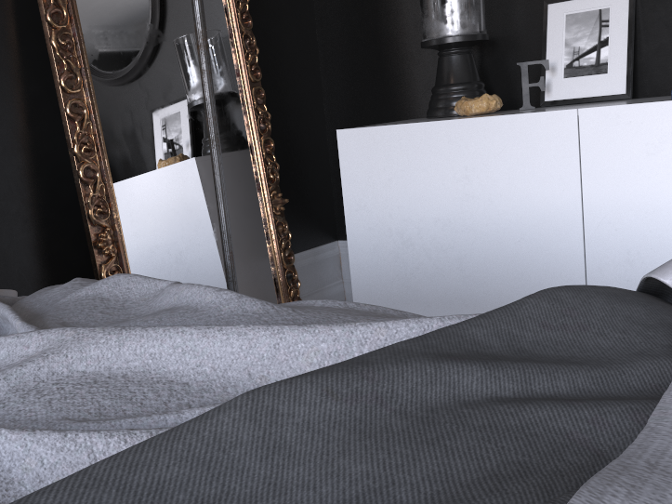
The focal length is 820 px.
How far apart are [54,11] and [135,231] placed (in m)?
0.76

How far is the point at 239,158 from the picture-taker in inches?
129

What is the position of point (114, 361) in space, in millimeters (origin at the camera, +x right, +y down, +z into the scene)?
(-251, 124, 926)

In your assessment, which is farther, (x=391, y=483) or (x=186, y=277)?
(x=186, y=277)

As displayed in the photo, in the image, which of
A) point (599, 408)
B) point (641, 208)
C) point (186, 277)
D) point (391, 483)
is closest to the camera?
point (391, 483)

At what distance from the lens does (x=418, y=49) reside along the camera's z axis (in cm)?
359

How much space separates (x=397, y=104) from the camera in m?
3.71

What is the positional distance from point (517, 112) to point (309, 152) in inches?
46.4

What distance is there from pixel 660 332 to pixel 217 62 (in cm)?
258

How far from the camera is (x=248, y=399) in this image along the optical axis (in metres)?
0.65

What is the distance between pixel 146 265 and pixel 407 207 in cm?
96

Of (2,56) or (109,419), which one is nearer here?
(109,419)

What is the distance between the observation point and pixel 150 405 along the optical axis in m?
0.86

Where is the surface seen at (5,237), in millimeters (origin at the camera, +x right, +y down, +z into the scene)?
(-1061, -46, 2600)

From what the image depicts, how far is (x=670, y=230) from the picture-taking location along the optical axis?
2497 millimetres

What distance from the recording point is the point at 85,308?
1.35 meters

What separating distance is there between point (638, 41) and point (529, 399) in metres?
2.70

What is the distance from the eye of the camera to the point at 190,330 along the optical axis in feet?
3.13

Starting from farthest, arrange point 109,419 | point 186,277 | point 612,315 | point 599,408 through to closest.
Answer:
point 186,277 → point 612,315 → point 109,419 → point 599,408

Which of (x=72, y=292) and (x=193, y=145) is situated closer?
(x=72, y=292)

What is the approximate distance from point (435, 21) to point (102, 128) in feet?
4.39

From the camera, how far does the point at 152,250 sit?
114 inches

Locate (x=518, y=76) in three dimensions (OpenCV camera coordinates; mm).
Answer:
(733, -707, 3359)
